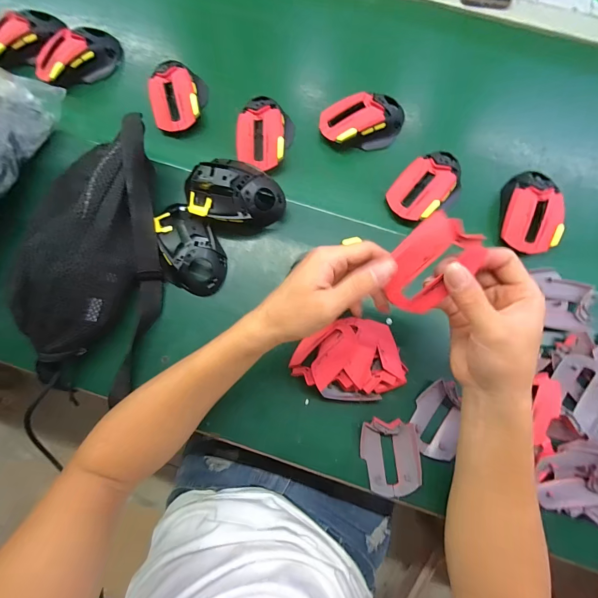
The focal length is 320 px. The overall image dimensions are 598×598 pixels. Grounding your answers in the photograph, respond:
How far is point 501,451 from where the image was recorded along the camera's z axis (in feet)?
0.894

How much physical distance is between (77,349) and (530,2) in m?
0.803

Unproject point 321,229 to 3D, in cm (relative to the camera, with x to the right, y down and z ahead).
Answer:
(2.9, -9.1, 42.3)

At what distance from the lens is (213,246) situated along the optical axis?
1.262 feet

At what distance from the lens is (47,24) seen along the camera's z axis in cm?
46.4

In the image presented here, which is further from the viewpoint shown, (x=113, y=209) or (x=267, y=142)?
(x=267, y=142)

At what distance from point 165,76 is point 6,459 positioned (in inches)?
54.18

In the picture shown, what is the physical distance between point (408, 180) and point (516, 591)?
418mm

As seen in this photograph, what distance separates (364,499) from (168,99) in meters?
0.598

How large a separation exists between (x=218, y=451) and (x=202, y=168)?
37.7cm

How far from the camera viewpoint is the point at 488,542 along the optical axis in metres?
0.287

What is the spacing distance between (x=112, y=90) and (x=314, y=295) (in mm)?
493

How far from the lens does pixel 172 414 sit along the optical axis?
29.2cm

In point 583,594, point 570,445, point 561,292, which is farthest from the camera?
point 583,594

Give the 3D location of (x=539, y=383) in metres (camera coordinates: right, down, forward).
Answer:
(0.260, 0.092, 0.352)

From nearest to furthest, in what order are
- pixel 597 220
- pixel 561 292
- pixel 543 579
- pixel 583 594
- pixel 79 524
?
pixel 79 524 < pixel 543 579 < pixel 561 292 < pixel 597 220 < pixel 583 594

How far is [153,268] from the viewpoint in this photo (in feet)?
1.262

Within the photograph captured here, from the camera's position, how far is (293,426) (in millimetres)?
369

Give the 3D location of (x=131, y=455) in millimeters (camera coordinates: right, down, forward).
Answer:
(-149, 139, 288)

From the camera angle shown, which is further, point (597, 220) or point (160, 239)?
point (597, 220)

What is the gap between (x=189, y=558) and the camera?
1.170ft

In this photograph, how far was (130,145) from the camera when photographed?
35.7 centimetres

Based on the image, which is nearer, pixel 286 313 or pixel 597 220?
pixel 286 313
